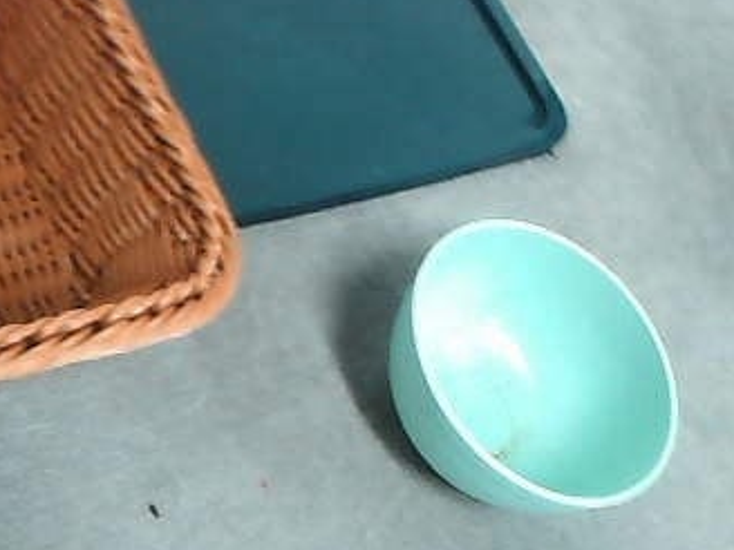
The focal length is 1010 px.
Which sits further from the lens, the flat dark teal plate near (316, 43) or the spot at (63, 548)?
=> The flat dark teal plate near (316, 43).
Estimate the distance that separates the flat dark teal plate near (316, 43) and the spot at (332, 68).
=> About 1.5 centimeters.
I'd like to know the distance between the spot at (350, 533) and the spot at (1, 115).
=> About 20.2 centimeters.
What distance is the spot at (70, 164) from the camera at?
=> About 36.3 centimeters.
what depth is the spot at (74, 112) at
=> About 36.1 centimeters.
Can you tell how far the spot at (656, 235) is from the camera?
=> About 54.8 centimeters.
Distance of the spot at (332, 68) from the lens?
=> About 49.0 centimeters.
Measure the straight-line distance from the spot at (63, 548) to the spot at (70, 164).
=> About 13.5 centimeters.
